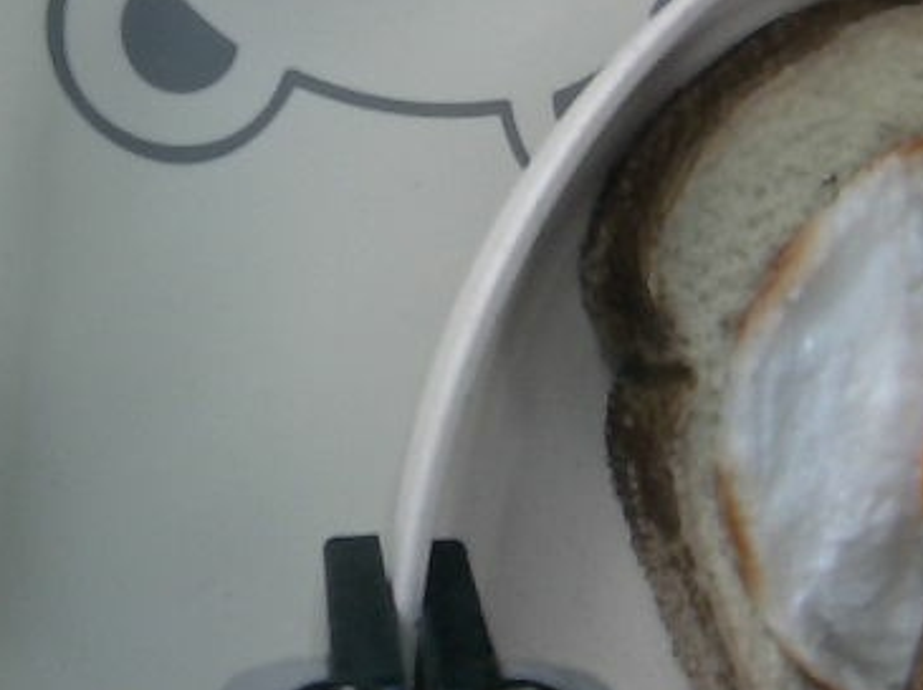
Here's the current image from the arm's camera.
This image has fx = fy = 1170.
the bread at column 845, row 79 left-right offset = Right: 69 mm
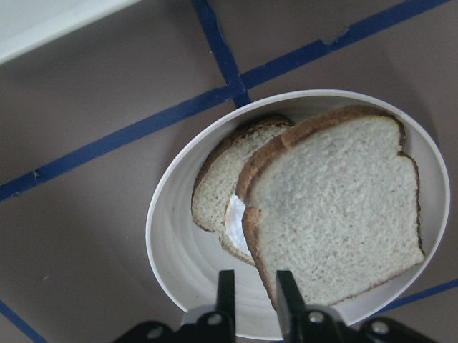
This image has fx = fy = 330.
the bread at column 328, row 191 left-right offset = Right: 42 mm
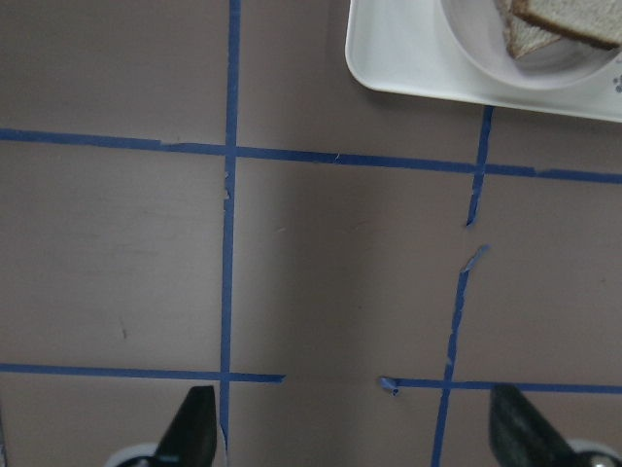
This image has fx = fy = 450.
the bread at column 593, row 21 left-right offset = Right: 220 mm
